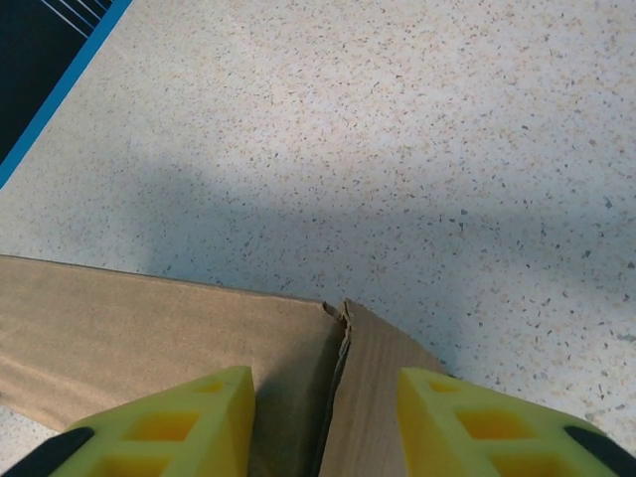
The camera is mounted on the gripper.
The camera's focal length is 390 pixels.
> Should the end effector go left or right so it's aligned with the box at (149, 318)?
left
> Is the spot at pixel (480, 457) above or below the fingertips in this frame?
below
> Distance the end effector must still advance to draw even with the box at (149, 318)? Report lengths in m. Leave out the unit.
0.03
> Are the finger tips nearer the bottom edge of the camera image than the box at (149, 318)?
yes
